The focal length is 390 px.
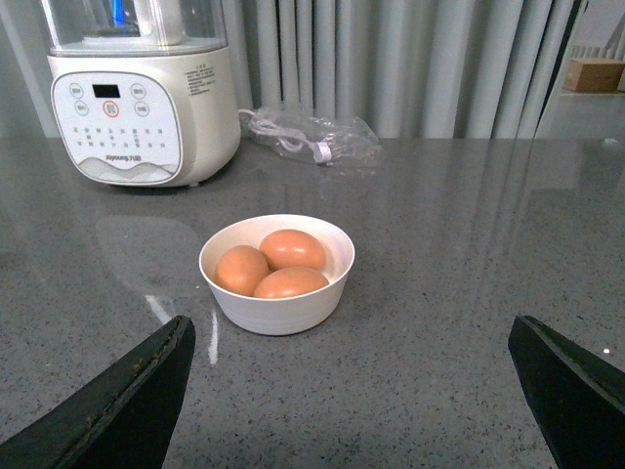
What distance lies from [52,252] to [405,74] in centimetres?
59.2

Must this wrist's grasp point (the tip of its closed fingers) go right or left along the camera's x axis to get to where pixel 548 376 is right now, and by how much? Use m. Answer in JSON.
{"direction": "right", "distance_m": 0.045}

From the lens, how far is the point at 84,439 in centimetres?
6.0

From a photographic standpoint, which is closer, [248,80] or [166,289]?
[166,289]

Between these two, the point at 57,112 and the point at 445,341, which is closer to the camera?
the point at 445,341

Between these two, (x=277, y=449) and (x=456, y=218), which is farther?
(x=456, y=218)

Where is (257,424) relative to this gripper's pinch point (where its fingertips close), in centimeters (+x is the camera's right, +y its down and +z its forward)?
(-4.0, 8.5, 12.5)

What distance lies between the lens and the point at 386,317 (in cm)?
30.2

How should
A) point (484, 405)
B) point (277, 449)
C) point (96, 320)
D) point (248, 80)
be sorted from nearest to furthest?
point (277, 449), point (484, 405), point (96, 320), point (248, 80)

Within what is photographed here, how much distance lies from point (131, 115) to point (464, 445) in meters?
0.442

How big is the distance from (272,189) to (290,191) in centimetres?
2.6

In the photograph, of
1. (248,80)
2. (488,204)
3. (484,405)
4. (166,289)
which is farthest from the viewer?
(248,80)

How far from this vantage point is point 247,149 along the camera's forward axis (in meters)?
0.659

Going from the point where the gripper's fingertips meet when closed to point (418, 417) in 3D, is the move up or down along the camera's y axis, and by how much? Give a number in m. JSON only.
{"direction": "down", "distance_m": 0.082}

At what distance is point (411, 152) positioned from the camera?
63.5 centimetres

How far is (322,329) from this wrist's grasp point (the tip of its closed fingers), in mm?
195

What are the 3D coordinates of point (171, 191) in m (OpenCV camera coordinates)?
(-0.188, -0.064, 0.515)

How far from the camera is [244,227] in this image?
1.105 ft

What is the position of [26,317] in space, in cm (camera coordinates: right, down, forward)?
(-22.9, 6.2, 30.7)

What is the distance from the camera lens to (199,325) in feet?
0.973

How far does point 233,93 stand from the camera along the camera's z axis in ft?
1.813

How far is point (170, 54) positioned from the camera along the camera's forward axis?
422mm

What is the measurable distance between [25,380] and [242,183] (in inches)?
13.40

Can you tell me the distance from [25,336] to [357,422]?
0.825ft

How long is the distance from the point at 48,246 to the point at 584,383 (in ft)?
1.515

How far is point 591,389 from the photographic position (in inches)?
2.93

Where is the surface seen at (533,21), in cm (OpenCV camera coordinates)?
(34.8, -34.4, 60.8)
